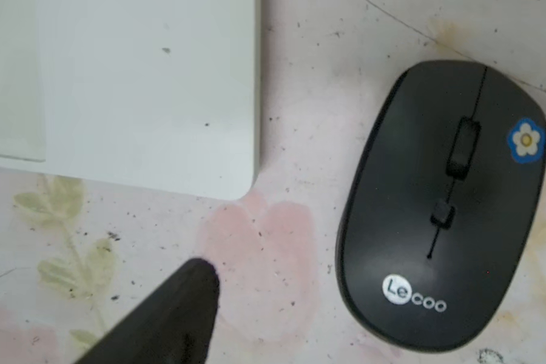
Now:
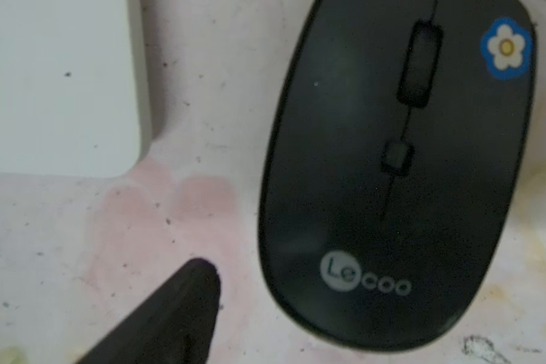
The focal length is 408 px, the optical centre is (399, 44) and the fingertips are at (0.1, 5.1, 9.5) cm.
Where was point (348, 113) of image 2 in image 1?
[409, 178]
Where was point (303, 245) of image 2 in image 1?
[372, 268]
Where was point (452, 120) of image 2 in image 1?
[483, 189]
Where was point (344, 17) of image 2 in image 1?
[410, 109]
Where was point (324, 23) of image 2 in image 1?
[395, 112]
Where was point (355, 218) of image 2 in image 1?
[411, 254]
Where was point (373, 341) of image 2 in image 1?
[415, 343]
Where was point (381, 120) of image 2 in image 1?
[432, 186]
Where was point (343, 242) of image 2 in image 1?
[400, 269]
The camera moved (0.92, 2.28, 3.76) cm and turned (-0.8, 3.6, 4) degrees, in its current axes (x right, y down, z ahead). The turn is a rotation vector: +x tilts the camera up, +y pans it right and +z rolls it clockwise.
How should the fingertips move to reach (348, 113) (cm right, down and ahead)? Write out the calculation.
Same point in image 1: (409, 178)
Lens distortion: small, but non-square pixels can throw off triangulation
Depth by eye ≈ 9.2 cm
Right of the camera ≈ -1.1 cm
Down from the camera ≈ 1.4 cm
Offset = (right, down, depth) - fingertips = (-1.1, 1.4, 9.2) - (0.1, 5.1, 9.5) = (-1.2, -3.7, -0.3) cm
Between the fingers? no
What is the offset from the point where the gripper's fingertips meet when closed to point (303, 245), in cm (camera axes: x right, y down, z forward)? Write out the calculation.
Same point in image 1: (372, 268)
Lens distortion: small
Corrected for the turn = (372, 268) rotated by (0.8, -3.6, -4) degrees = (362, 264)
Parallax in x = 362 - 303 = 59 px
Pixels from centre = 362 - 399 = -37 px
Depth = (focal length · move right - pixels from centre · move ahead) / parallax = (408 · 0.92 - (-37) · 3.76) / 59 = (375.36 - (-139.12)) / 59 = 514.48 / 59 = 8.7 cm
Right of the camera ≈ -2.0 cm
Down from the camera ≈ 4.0 cm
Offset = (right, down, depth) - fingertips = (-2.0, 4.0, 8.7) - (0.1, 5.1, 9.5) = (-2.1, -1.1, -0.8) cm
Between the fingers? maybe
